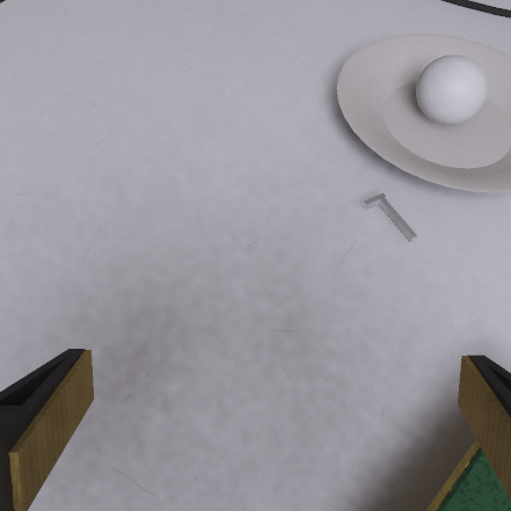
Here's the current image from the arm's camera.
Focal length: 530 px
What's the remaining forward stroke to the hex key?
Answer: About 15.6 centimeters.
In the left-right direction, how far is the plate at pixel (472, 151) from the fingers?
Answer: Right 11.9 centimeters.
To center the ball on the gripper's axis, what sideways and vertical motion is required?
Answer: Right 10.1 centimeters and up 7.2 centimeters.
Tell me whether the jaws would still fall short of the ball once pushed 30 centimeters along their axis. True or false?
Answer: False.
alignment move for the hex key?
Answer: Right 6.1 centimeters and up 0.5 centimeters.
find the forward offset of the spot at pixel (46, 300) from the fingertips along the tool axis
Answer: About 10.5 centimeters.
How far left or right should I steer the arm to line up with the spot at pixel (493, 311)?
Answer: Right 10.5 centimeters.
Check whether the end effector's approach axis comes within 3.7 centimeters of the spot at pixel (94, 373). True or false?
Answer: False.
